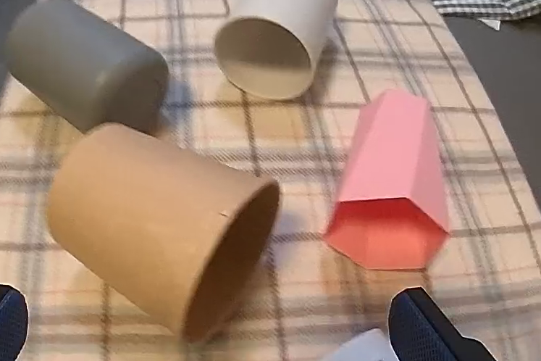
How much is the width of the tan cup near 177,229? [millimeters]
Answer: Approximately 69 mm.
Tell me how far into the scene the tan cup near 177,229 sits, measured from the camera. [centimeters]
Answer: It's roughly 16.9 cm from the lens.
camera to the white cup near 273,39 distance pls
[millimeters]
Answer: Depth: 313 mm.
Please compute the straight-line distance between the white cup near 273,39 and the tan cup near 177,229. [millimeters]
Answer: Just about 194 mm.
